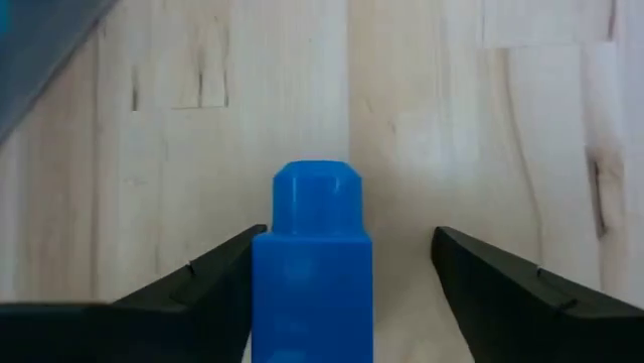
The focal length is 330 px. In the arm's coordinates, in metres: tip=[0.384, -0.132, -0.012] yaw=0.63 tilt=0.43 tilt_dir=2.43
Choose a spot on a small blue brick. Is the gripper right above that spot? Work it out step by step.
Small blue brick: pixel (312, 256)
Going straight down, the gripper lands at: (354, 238)
Gap right in the image ≈ -0.011 m
Gap up in the image ≈ -0.001 m
Image right, in the arm's axes = (cos(yaw), sin(yaw)) = (cos(0.63), sin(0.63)) = (0.808, 0.589)
Image up, in the arm's axes = (-sin(yaw), cos(yaw)) = (-0.589, 0.808)
Move = gap right × image right + gap up × image up = -0.011 × (0.808, 0.589) + (-0.001) × (-0.589, 0.808) = (-0.008, -0.007) m
Goal = tip + move = (0.384, -0.132) + (-0.008, -0.007) = (0.376, -0.139) m
Distance to move = √((-0.008)² + (-0.007)²) = 0.011 m
Lined up (within 0.02 m)? 0.011 < 0.02, so yes
